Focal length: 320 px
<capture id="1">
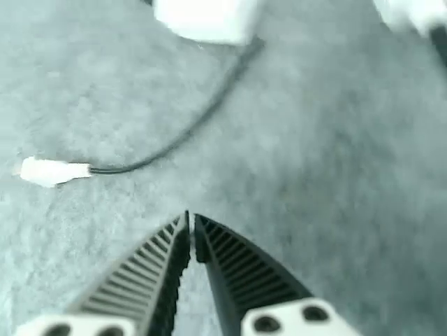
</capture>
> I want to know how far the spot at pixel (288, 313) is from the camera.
about 75 millimeters
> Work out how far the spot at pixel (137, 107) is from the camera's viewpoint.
about 189 millimeters
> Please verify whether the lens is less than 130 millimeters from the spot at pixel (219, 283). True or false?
true
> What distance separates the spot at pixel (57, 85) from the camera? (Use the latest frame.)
about 217 millimeters
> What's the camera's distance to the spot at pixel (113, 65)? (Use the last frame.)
about 199 millimeters
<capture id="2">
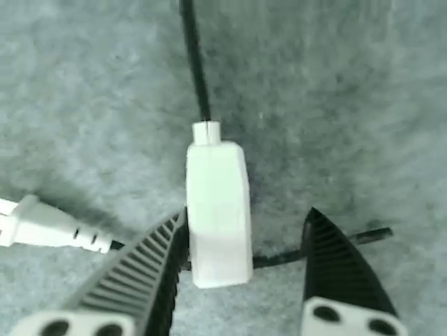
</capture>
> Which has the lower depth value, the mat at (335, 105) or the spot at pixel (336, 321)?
the spot at pixel (336, 321)
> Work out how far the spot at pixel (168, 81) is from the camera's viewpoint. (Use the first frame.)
about 182 millimeters
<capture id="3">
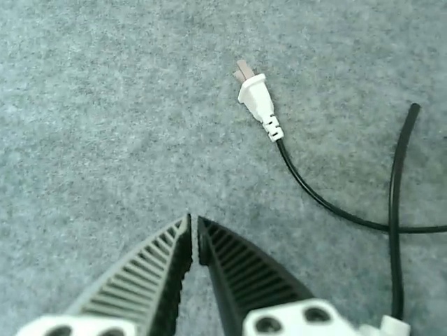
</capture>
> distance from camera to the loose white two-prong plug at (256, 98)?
about 196 millimeters
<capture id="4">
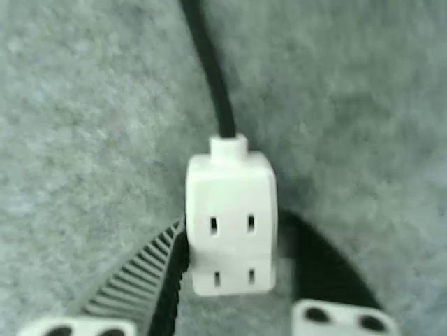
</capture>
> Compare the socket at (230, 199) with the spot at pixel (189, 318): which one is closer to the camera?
the socket at (230, 199)
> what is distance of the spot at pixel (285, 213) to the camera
about 121 millimeters
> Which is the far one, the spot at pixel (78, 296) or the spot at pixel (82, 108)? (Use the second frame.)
the spot at pixel (82, 108)
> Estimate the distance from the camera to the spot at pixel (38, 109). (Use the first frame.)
about 222 millimeters
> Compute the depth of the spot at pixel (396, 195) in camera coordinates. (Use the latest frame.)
about 118 millimeters
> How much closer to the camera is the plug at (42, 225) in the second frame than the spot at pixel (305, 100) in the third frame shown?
77 millimeters
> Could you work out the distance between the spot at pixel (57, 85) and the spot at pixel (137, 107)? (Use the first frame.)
about 70 millimeters
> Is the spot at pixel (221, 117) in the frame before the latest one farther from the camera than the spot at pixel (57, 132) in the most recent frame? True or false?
true
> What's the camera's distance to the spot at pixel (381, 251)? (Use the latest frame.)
about 131 millimeters
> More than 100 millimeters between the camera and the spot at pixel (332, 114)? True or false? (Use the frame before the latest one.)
true
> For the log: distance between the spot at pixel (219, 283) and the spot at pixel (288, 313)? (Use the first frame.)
about 24 millimeters
